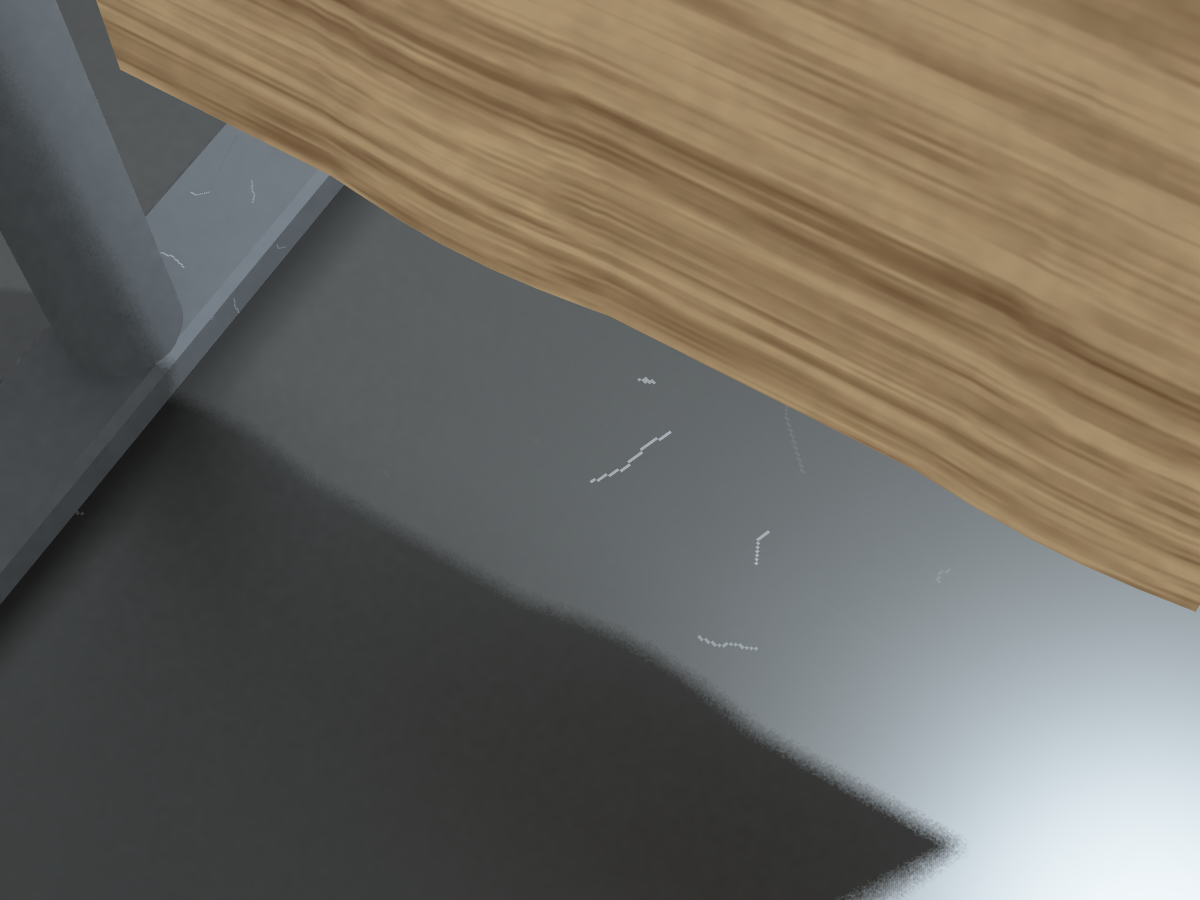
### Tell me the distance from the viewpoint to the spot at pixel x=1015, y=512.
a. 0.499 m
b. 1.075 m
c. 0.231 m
c

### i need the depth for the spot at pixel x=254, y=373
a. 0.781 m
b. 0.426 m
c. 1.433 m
b

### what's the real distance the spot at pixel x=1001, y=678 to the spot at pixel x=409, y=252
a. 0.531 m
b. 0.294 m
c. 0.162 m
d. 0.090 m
c

